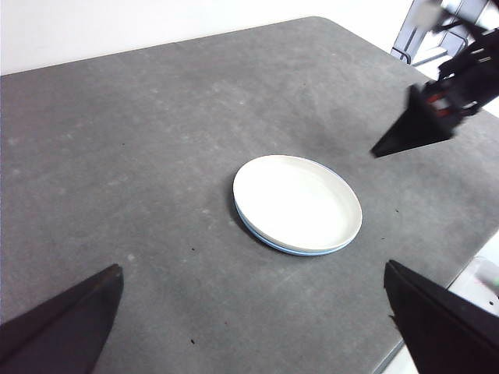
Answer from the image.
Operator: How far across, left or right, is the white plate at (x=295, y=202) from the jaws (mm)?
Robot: 62 mm to the right, approximately.
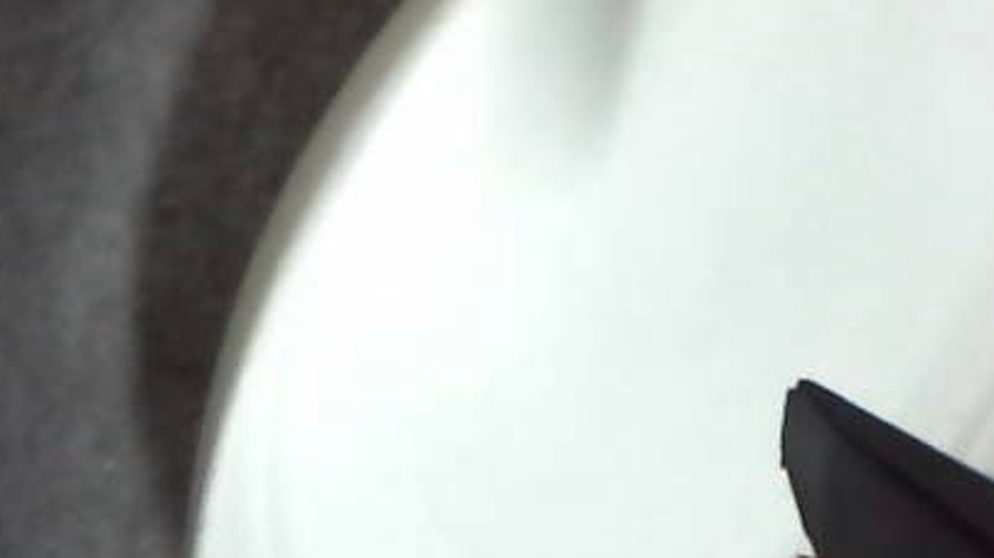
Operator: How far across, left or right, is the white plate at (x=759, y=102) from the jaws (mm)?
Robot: 57 mm to the right, approximately.
